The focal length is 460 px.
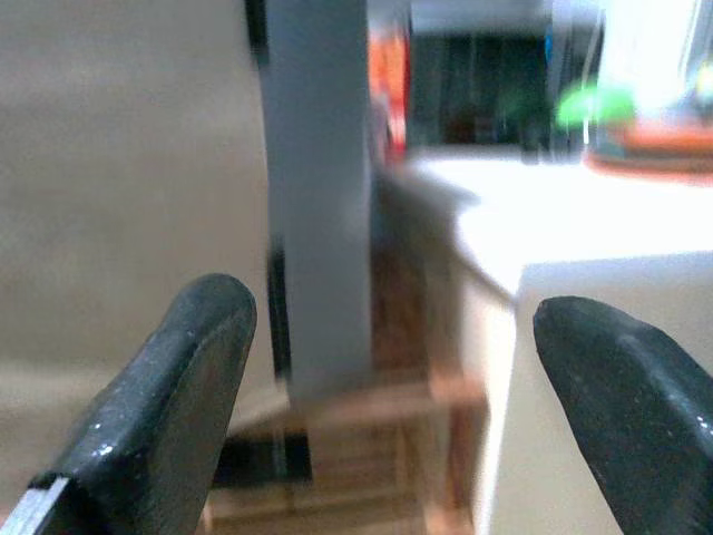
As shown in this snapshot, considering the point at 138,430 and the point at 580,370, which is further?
the point at 580,370

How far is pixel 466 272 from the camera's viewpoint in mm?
451

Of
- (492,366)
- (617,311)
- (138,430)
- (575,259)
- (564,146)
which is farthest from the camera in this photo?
(564,146)

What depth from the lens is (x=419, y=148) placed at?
0.873 m

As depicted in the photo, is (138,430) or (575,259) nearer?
(138,430)

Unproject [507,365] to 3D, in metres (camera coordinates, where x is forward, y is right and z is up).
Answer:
(0.397, 0.128, -0.086)

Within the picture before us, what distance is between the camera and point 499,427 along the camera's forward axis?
0.426 m

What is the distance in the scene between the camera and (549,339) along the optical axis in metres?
0.096

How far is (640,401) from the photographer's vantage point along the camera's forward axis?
6.8cm

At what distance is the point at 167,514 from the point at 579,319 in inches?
3.02

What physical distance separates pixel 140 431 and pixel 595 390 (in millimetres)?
73

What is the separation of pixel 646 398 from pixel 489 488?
1.496 ft

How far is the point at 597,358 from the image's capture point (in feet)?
0.260

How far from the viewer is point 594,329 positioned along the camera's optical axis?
0.265ft

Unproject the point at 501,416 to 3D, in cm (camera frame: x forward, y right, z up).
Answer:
(41.9, 13.0, -13.8)

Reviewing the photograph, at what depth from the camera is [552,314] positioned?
3.72 inches

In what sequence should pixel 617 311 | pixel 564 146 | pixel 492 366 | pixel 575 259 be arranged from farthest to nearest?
pixel 564 146 > pixel 492 366 > pixel 575 259 > pixel 617 311

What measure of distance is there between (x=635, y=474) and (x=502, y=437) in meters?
0.392

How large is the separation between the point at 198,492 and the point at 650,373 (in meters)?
0.073

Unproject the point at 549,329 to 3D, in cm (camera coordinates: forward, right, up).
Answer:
(9.5, 4.0, -1.3)

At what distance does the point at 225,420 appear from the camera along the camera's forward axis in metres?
0.085
